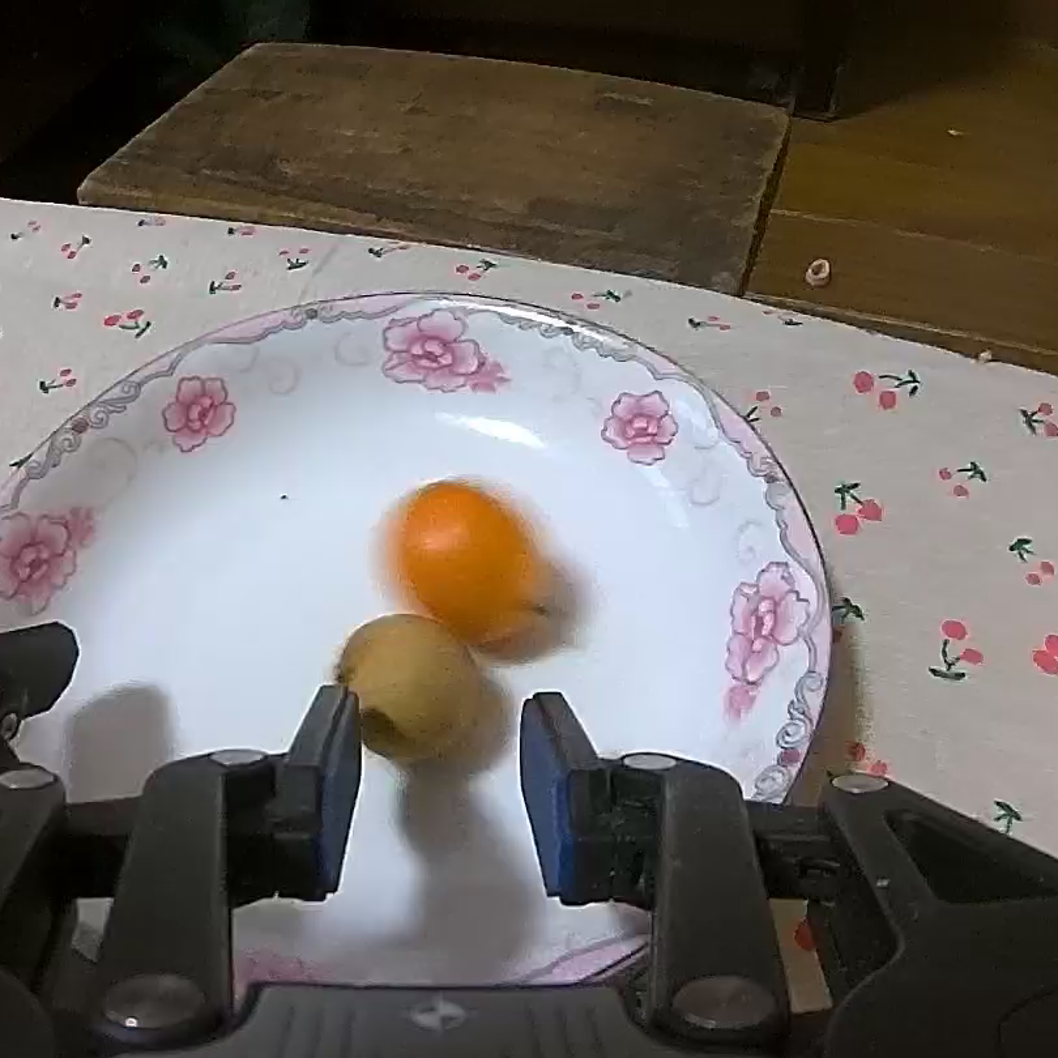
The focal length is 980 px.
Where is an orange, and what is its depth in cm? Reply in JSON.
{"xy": [466, 561], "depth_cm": 19.8}
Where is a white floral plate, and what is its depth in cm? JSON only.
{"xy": [205, 513], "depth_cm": 24.2}
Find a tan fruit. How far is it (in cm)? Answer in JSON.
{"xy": [416, 678], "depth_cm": 14.3}
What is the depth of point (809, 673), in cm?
16.6
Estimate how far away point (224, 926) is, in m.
0.068
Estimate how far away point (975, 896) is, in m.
0.071
